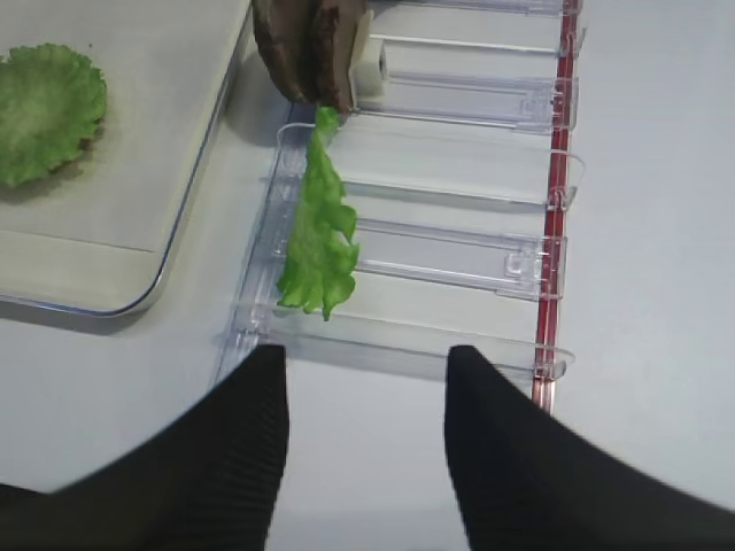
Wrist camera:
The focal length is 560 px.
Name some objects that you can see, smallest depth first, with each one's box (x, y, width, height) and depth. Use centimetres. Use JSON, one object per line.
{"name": "green lettuce leaf", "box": [277, 108, 82, 212], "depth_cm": 27.2}
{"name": "white tray", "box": [0, 0, 249, 316], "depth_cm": 36.1}
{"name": "green lettuce leaf", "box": [0, 44, 107, 144], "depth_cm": 38.3}

